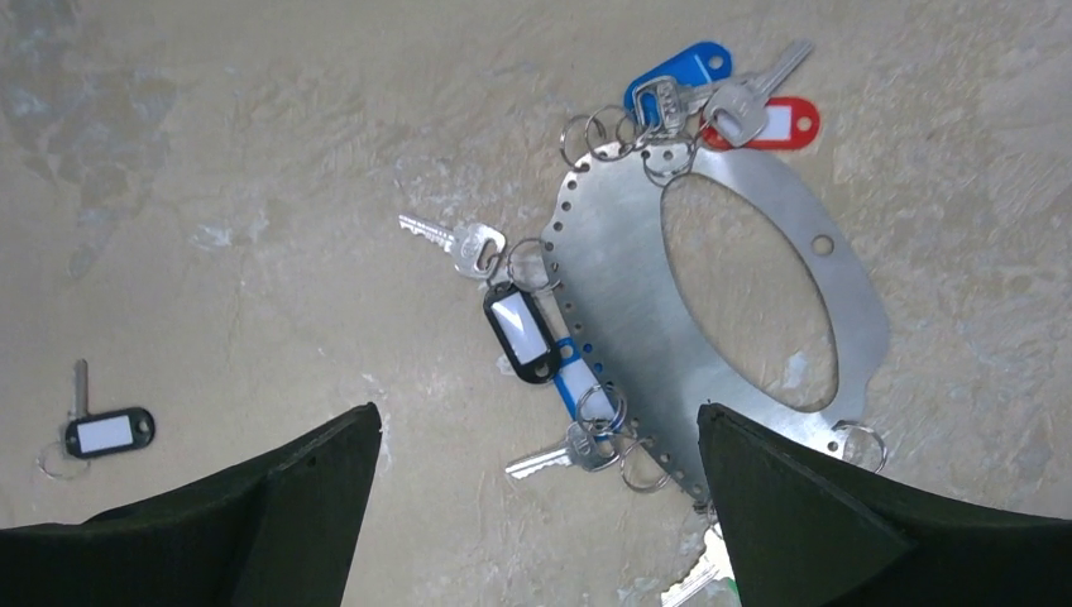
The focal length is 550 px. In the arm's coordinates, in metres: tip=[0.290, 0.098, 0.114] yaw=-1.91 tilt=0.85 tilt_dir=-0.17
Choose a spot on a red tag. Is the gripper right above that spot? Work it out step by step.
Red tag: pixel (790, 132)
Where the gripper would land: (583, 375)
Gap right in the image ≈ 0.088 m
Gap up in the image ≈ 0.104 m
Image right, in the arm's axes = (cos(yaw), sin(yaw)) = (cos(-1.91), sin(-1.91)) = (-0.333, -0.943)
Image up, in the arm's axes = (-sin(yaw), cos(yaw)) = (0.943, -0.333)
Move = gap right · image right + gap up · image up = 0.088 · (-0.333, -0.943) + 0.104 · (0.943, -0.333) = (0.069, -0.118) m
Goal = tip + move = (0.290, 0.098) + (0.069, -0.118) = (0.359, -0.020) m
Length of the move = √(0.069² + (-0.118)²) = 0.137 m
Lined up (within 0.02 m)? 0.137 ≥ 0.02, so no
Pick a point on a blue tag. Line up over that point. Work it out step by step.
Blue tag: pixel (687, 66)
Where the gripper would land: (583, 375)
Gap right in the image ≈ 0.045 m
Gap up in the image ≈ 0.134 m
Image right, in the arm's axes = (cos(yaw), sin(yaw)) = (cos(-1.91), sin(-1.91)) = (-0.333, -0.943)
Image up, in the arm's axes = (-sin(yaw), cos(yaw)) = (0.943, -0.333)
Move = gap right · image right + gap up · image up = 0.045 · (-0.333, -0.943) + 0.134 · (0.943, -0.333) = (0.111, -0.087) m
Goal = tip + move = (0.290, 0.098) + (0.111, -0.087) = (0.401, 0.011) m
Length of the move = √(0.111² + (-0.087)²) = 0.141 m
Already lined up (within 0.02 m)? 0.141 ≥ 0.02, so no
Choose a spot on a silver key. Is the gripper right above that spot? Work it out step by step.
Silver key: pixel (467, 240)
Where the gripper would land: (583, 375)
Gap right in the image ≈ -0.055 m
Gap up in the image ≈ 0.061 m
Image right, in the arm's axes = (cos(yaw), sin(yaw)) = (cos(-1.91), sin(-1.91)) = (-0.333, -0.943)
Image up, in the arm's axes = (-sin(yaw), cos(yaw)) = (0.943, -0.333)
Move = gap right · image right + gap up · image up = -0.055 · (-0.333, -0.943) + 0.061 · (0.943, -0.333) = (0.076, 0.032) m
Goal = tip + move = (0.290, 0.098) + (0.076, 0.032) = (0.366, 0.130) m
Length of the move = √(0.076² + 0.032²) = 0.082 m
Lined up (within 0.02 m)? 0.082 ≥ 0.02, so no
